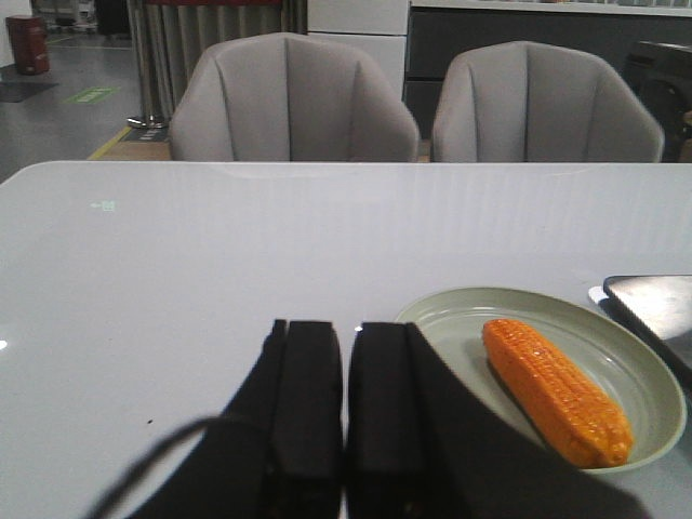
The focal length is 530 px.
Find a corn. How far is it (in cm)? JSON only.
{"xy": [577, 418], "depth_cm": 31.0}
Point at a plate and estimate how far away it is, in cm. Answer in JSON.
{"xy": [611, 356], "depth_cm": 40.9}
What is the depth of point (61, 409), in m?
0.366
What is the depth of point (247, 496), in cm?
6.4
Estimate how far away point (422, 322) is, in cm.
43.6
